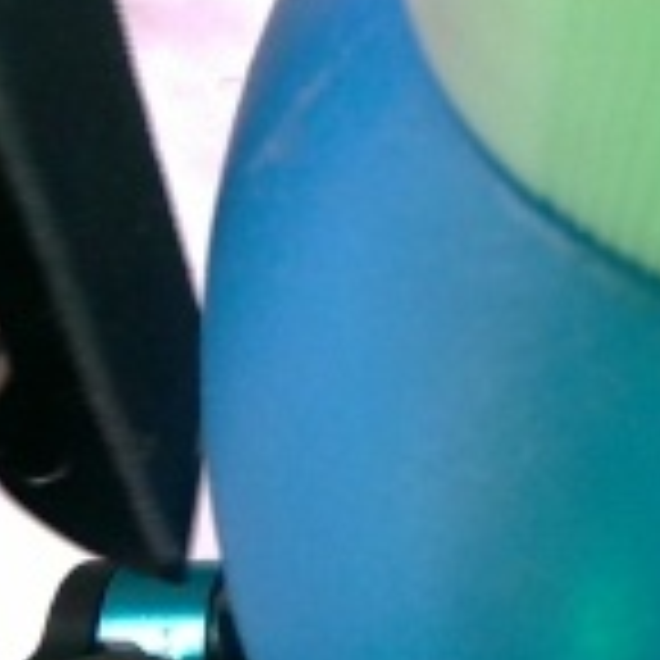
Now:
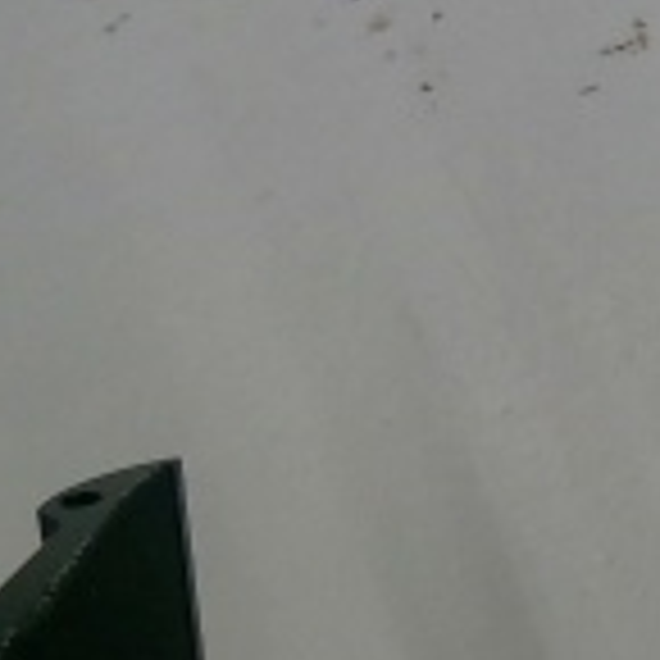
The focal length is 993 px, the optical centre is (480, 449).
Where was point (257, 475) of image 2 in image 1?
out of view
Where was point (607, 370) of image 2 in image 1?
out of view
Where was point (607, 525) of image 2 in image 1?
out of view
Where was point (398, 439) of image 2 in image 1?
out of view
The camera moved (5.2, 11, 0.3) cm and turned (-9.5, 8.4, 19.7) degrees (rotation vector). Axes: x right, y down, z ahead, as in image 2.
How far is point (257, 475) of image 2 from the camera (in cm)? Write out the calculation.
Match in image 1: out of view, so can't triangulate
Depth: about 22.5 cm
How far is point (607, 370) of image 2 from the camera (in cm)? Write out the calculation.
Match in image 1: out of view, so can't triangulate
Depth: about 23.3 cm
